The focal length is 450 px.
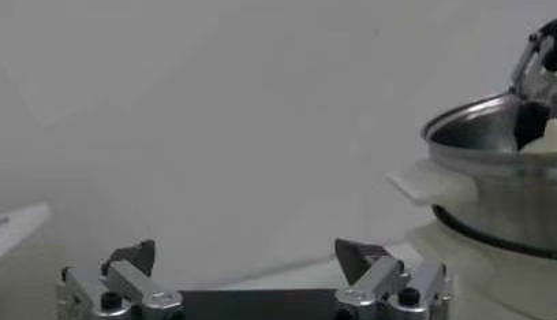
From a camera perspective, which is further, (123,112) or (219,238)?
(219,238)

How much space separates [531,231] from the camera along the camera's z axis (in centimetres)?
33.8

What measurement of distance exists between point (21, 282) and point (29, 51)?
1.214ft

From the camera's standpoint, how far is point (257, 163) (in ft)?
2.27

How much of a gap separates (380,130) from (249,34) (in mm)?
242

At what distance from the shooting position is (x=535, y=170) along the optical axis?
31.7 cm

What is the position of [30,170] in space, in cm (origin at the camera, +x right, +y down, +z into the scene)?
(-38.4, 1.7, 65.6)

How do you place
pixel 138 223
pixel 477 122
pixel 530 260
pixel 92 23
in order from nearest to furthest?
pixel 530 260
pixel 477 122
pixel 92 23
pixel 138 223

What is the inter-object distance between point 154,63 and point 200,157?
0.513ft

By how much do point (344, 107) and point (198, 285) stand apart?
1.184ft

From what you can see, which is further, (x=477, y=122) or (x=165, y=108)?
(x=165, y=108)

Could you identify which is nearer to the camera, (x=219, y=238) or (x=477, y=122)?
(x=477, y=122)

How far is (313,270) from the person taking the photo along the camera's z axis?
0.70 m

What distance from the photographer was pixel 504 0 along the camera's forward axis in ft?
2.21

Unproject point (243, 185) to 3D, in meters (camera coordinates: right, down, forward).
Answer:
(-0.055, 0.039, 0.696)

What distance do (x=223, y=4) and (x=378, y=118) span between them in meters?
0.28

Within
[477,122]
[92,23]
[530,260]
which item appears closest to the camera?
[530,260]

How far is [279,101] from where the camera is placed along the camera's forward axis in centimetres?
67.6

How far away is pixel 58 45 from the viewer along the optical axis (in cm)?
62.5

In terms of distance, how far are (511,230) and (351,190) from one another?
0.37 metres

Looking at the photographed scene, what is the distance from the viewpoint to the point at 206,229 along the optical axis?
0.70 metres

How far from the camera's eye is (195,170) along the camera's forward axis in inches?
26.91

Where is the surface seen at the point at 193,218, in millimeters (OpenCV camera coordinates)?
(-135, 91, 698)
